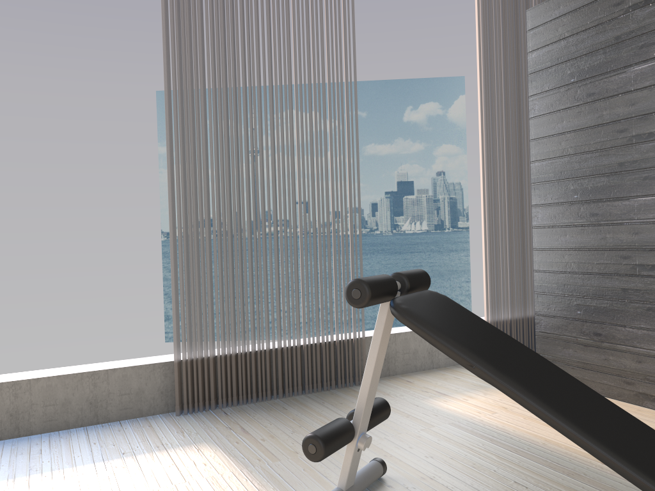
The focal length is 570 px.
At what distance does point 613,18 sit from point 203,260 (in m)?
2.37

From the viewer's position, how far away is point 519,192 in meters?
3.89

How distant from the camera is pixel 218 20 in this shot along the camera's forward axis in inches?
116

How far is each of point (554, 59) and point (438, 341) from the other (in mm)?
2299

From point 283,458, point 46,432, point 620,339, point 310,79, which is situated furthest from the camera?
point 310,79

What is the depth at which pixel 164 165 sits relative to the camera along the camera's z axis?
108 feet

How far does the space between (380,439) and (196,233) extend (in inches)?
52.6

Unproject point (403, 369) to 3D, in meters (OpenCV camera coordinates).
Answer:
(0.47, 0.77, 3.53)

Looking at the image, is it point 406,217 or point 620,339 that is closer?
point 620,339

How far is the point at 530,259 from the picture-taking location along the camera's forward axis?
3916mm

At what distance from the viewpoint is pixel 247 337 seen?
299 centimetres

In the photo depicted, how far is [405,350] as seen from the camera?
354cm

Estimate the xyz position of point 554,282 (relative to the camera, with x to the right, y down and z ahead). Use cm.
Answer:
(127, 21, 317)

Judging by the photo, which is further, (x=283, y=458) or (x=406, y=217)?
(x=406, y=217)

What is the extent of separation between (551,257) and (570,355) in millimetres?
544

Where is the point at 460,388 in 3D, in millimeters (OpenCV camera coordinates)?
(740, 797, 3164)

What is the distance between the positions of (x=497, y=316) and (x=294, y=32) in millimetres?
2212

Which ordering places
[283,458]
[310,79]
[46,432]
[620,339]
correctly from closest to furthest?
[283,458], [46,432], [620,339], [310,79]

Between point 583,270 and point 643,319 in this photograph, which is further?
point 583,270

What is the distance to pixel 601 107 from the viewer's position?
2867 mm

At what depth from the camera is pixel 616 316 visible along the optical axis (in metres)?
2.83

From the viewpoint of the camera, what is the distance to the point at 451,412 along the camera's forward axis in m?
2.75

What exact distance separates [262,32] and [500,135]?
176 centimetres
